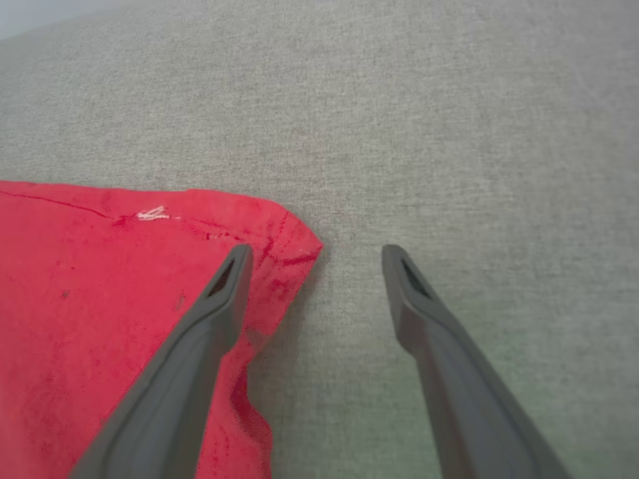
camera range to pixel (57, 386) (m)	0.131
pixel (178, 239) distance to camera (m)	0.144
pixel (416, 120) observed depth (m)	0.152
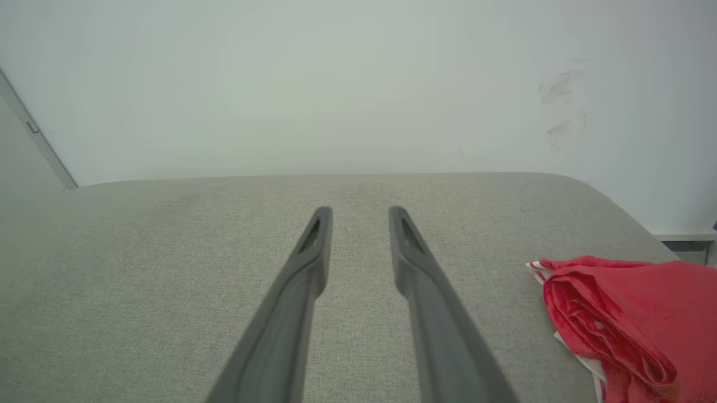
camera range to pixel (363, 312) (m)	0.260
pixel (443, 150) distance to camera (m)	0.664
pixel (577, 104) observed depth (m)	0.576
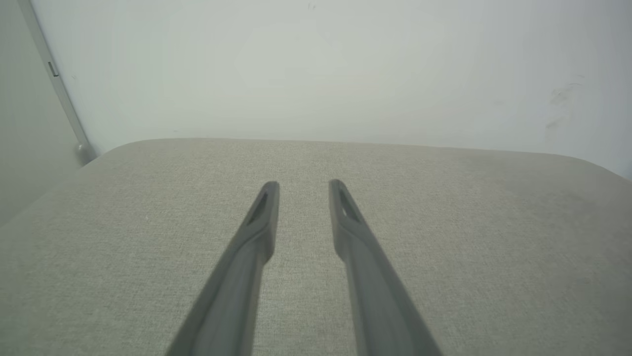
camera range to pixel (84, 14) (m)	0.552
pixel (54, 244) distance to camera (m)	0.251
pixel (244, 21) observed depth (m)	0.566
